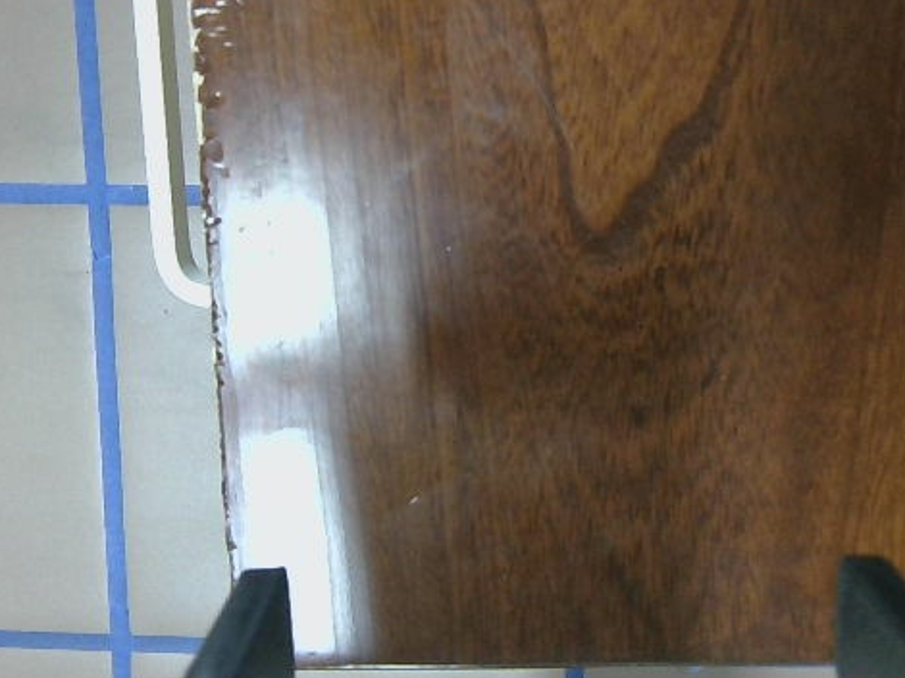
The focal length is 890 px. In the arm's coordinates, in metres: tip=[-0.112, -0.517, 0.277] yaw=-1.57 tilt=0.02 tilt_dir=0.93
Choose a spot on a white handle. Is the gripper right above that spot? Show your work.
White handle: pixel (158, 49)
Where the gripper would land: (542, 449)
Gap right in the image ~ -0.116 m
Gap up in the image ~ 0.114 m
Image right, in the arm's axes = (cos(yaw), sin(yaw)) = (cos(-1.57), sin(-1.57)) = (0.001, -1.000)
Image up, in the arm's axes = (-sin(yaw), cos(yaw)) = (1.000, 0.001)
Move = gap right * image right + gap up * image up = -0.116 * (0.001, -1.000) + 0.114 * (1.000, 0.001) = (0.114, 0.116) m
Target = tip + move = (-0.112, -0.517) + (0.114, 0.116) = (0.002, -0.401) m
Length of the move = sqrt(0.114**2 + 0.116**2) = 0.163 m
Lined up (within 0.02 m)? 0.163 >= 0.02, so no
